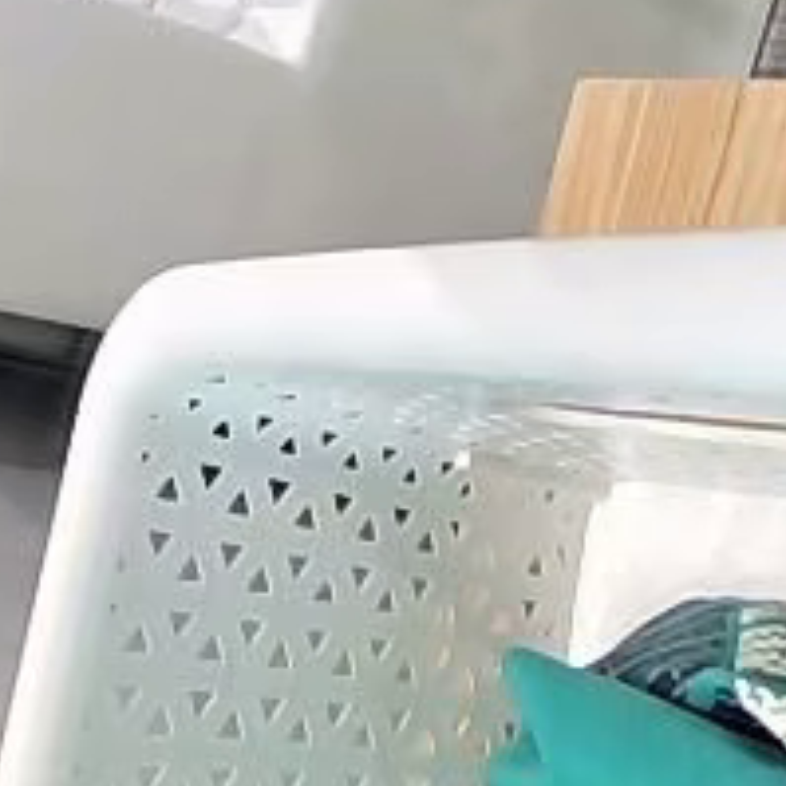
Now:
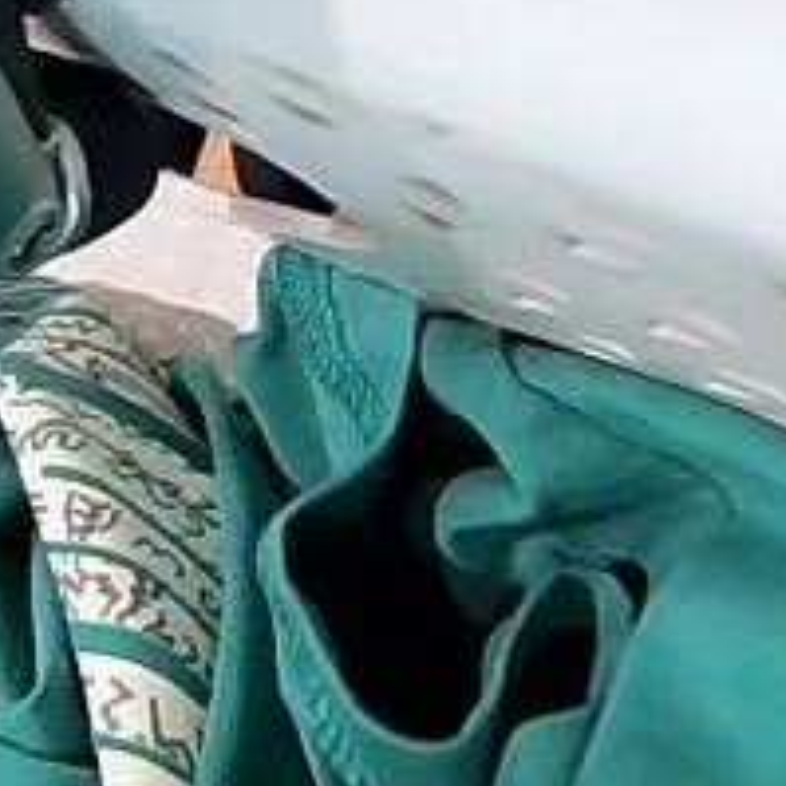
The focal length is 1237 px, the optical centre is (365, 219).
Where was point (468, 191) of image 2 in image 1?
moved
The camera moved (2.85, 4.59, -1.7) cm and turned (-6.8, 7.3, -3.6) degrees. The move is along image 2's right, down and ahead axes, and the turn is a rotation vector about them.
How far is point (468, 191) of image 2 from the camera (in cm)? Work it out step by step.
Match in image 1: it moved, so can't triangulate
Estimated depth ≈ 7.6 cm
